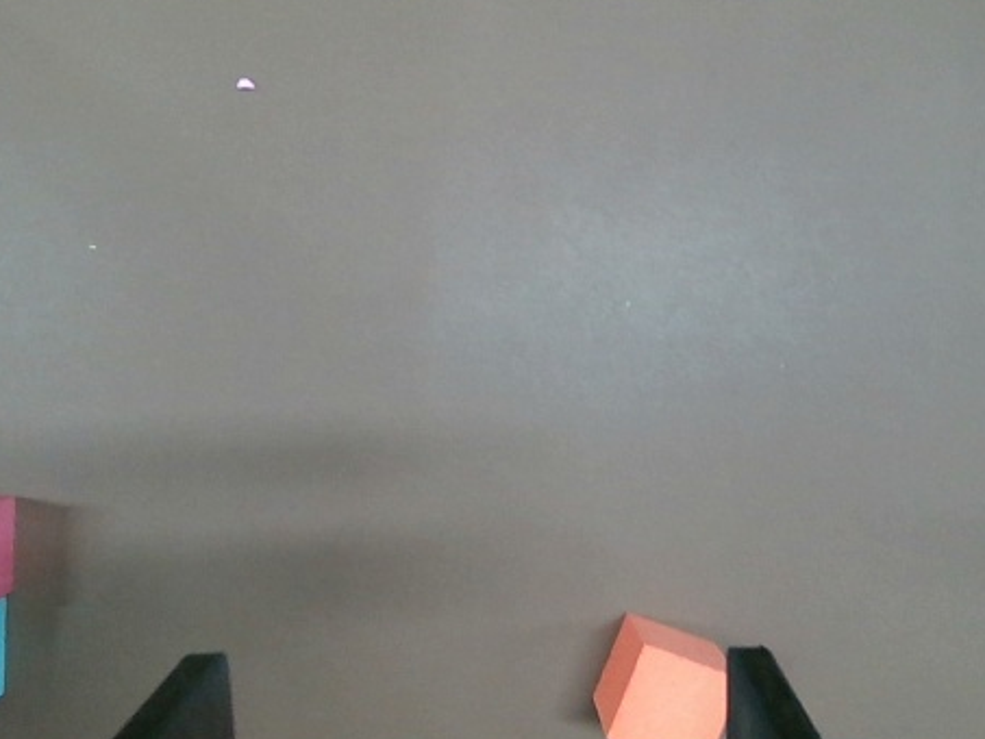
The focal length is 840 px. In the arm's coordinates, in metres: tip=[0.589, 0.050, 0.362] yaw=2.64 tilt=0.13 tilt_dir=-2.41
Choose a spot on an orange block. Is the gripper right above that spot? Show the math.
Orange block: at (659, 692)
Where the gripper would land: (492, 450)
Offset right in the image ≈ 0.094 m
Offset up in the image ≈ -0.133 m
Image right, in the arm's axes = (cos(yaw), sin(yaw)) = (cos(2.64), sin(2.64)) = (-0.877, 0.481)
Image up, in the arm's axes = (-sin(yaw), cos(yaw)) = (-0.481, -0.877)
Move = offset right × image right + offset up × image up = 0.094 × (-0.877, 0.481) + (-0.133) × (-0.481, -0.877) = (-0.018, 0.162) m
New position = tip + move = (0.589, 0.050) + (-0.018, 0.162) = (0.571, 0.212) m
Length of the move = √((-0.018)² + 0.162²) = 0.163 m
Lined up (within 0.02 m)? 0.163 ≥ 0.02, so no
